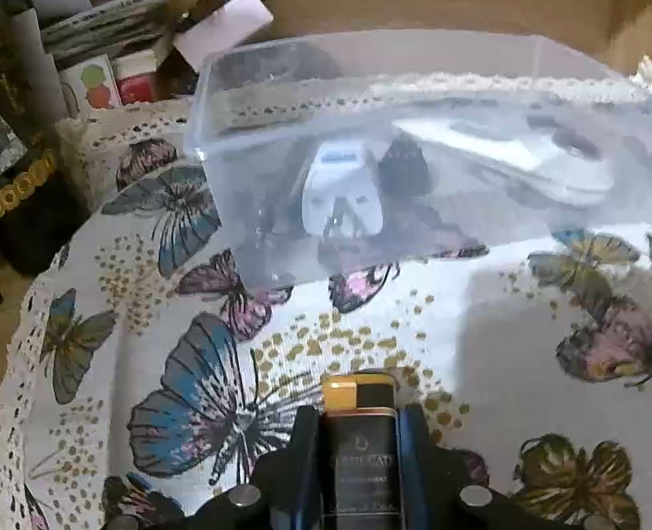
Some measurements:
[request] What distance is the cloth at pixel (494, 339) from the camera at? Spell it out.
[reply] six inches
